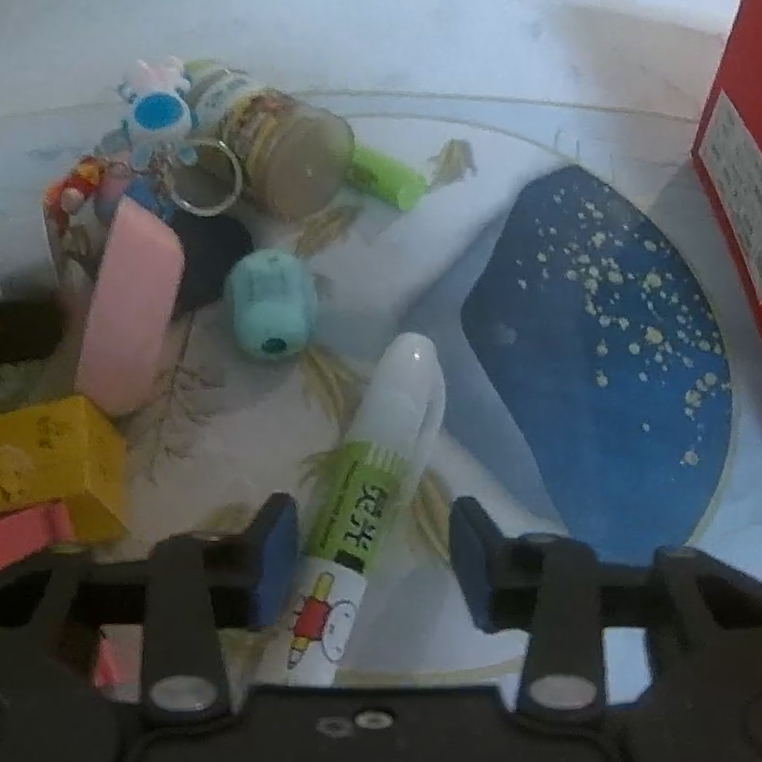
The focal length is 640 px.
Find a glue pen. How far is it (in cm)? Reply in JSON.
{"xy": [387, 445], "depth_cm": 17.4}
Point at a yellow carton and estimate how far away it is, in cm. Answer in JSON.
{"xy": [42, 453], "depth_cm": 15.2}
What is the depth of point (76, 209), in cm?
20.9
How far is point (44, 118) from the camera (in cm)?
30.1
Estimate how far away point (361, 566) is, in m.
0.155
